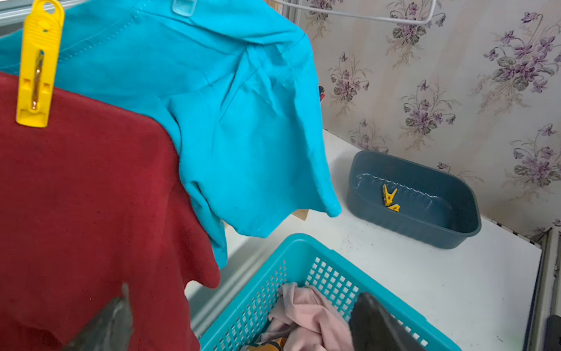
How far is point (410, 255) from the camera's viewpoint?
0.618 meters

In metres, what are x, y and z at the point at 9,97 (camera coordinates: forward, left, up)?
(0.115, 0.126, 0.034)

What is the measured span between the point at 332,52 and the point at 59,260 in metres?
0.804

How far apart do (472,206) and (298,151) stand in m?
0.554

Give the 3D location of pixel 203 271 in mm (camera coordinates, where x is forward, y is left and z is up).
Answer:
(277, 75, -85)

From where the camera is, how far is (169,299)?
227 mm

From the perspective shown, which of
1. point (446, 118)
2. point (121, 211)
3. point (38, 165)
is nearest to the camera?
point (38, 165)

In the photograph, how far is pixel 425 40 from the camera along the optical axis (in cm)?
67.7

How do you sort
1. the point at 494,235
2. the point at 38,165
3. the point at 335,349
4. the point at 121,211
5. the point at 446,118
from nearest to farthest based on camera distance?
the point at 38,165
the point at 121,211
the point at 335,349
the point at 494,235
the point at 446,118

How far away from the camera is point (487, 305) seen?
574 millimetres

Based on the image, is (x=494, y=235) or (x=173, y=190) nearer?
(x=173, y=190)

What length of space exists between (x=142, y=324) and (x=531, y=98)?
2.501 ft

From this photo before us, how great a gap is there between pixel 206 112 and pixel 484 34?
66.7 centimetres

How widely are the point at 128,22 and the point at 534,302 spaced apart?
0.754 metres

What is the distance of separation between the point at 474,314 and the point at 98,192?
2.036 feet

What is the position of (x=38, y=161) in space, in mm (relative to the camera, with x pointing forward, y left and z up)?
(136, 128, 7)

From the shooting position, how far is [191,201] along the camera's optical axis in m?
0.211

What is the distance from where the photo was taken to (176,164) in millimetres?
178

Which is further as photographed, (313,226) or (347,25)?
(347,25)

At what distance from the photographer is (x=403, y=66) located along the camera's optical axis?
732mm

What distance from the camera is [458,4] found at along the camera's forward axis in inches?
24.01

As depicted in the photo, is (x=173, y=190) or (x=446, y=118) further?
(x=446, y=118)

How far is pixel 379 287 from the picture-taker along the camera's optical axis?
439mm
